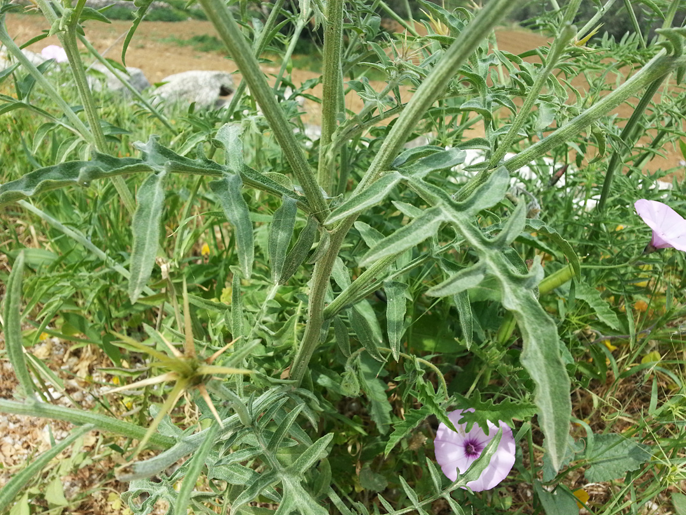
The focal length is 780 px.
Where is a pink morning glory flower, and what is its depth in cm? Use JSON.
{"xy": [472, 449], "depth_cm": 43.5}
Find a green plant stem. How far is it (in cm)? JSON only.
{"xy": [318, 303], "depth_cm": 33.5}
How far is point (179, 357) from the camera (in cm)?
25.6
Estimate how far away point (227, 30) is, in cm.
25.6
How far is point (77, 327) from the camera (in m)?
0.52
